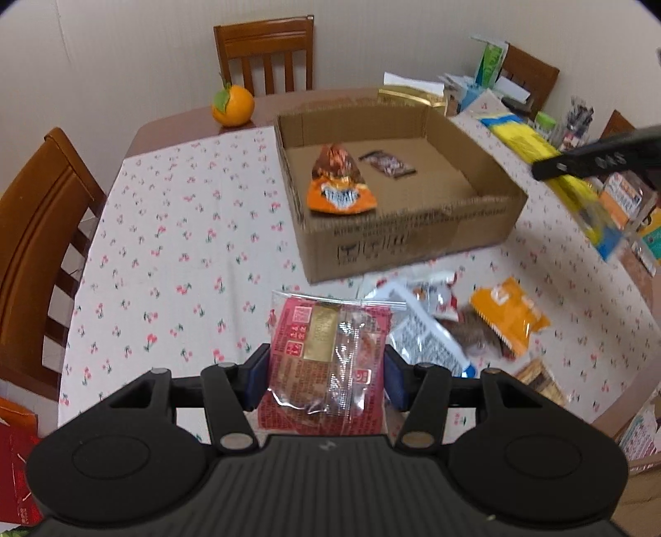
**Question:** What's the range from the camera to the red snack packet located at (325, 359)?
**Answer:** Maybe 0.136 m.

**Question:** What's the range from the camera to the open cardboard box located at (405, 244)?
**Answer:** Maybe 0.281 m.

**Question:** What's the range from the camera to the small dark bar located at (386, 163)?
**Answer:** Maybe 0.391 m.

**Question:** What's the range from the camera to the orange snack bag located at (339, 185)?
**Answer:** Maybe 0.334 m.

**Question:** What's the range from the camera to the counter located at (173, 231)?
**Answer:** Maybe 0.337 m.

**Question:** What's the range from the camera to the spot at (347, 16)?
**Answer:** Maybe 0.940 m.

